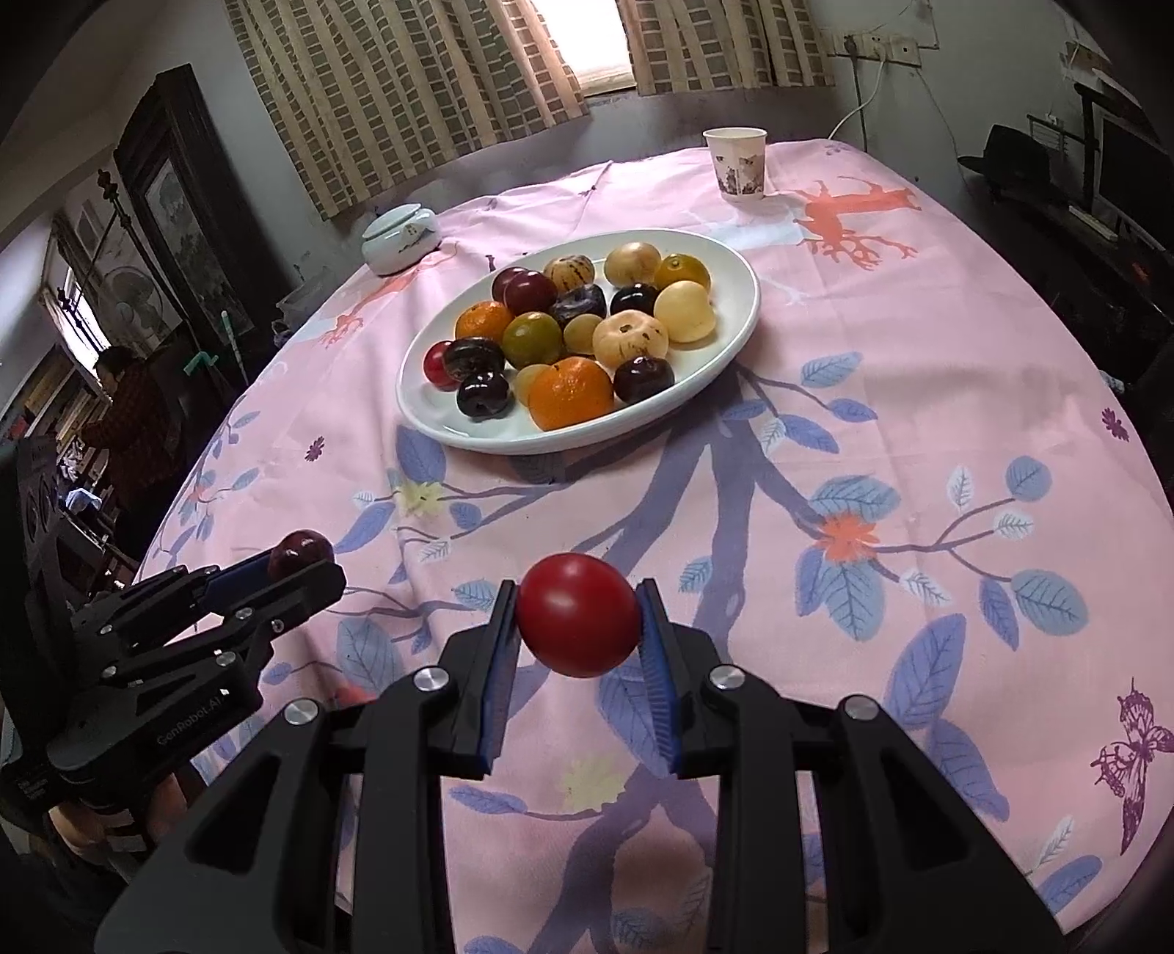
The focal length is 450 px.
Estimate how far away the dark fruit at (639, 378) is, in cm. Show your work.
Actual size ≈ 3.1 cm
Opposite edges: (614, 391), (669, 364)
Size in pixels = √((669 − 614)² + (391 − 364)²) = 61 px
Depth = focal length × actual size / size in pixels = 450 × 3.1 / 61 = 22.9 cm
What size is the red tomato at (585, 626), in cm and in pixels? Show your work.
Actual size ≈ 3.3 cm
Opposite edges: (541, 560), (613, 668)
Size in pixels = √((613 − 541)² + (668 − 560)²) = 130 px
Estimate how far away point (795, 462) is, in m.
0.199
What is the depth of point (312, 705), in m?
0.064
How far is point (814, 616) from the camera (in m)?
0.150
